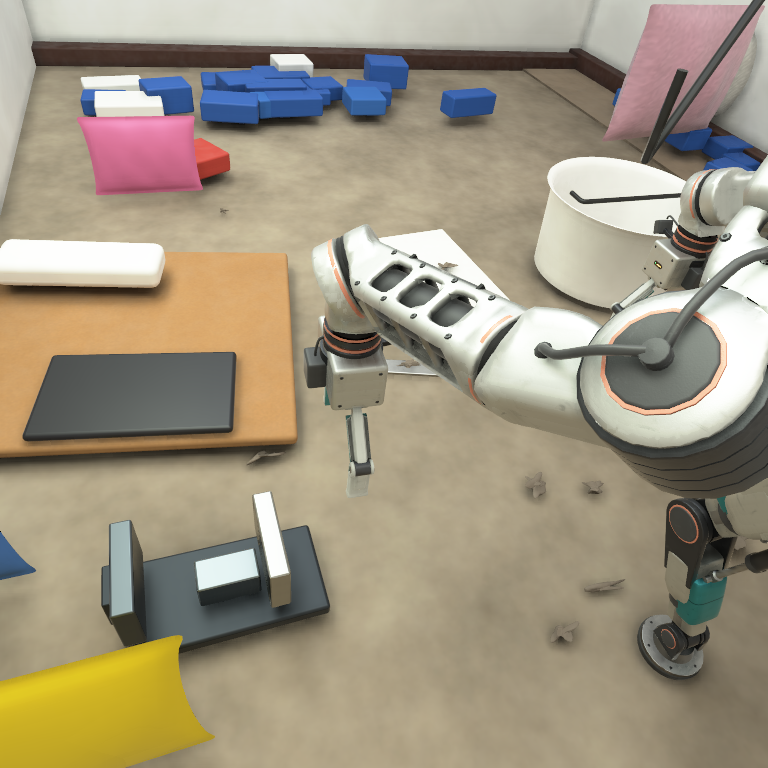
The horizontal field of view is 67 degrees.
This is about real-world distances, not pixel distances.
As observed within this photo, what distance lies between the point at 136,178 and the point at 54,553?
1.15m

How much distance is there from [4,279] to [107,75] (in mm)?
1652

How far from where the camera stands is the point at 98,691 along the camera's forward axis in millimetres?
526

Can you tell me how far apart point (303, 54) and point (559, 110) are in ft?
3.96

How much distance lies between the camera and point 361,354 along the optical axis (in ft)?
2.01

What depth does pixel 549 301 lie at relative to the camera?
5.226 feet

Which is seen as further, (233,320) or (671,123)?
(671,123)

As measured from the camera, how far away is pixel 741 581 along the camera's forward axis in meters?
1.03

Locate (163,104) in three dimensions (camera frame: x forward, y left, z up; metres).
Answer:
(2.087, 0.789, 1.000)

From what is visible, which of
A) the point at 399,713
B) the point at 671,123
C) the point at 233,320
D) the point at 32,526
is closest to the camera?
the point at 399,713

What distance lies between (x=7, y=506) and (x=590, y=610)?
3.244 ft

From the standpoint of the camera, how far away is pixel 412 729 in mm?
805

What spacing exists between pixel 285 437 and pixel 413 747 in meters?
0.55

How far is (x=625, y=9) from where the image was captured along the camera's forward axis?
293.1 centimetres

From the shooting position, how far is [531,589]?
974 millimetres

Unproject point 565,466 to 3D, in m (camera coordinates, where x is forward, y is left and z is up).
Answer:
(1.175, -0.366, -0.166)

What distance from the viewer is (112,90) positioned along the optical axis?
2125mm

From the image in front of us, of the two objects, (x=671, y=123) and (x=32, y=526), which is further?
(x=671, y=123)

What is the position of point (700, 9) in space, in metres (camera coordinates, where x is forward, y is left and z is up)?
(1.957, -1.062, 1.257)

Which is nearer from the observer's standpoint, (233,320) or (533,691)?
(533,691)

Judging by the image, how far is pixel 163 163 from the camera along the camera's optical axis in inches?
65.56

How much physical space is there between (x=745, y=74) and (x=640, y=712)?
8.367 ft

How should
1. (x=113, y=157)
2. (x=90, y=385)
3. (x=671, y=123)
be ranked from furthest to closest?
1. (x=113, y=157)
2. (x=671, y=123)
3. (x=90, y=385)
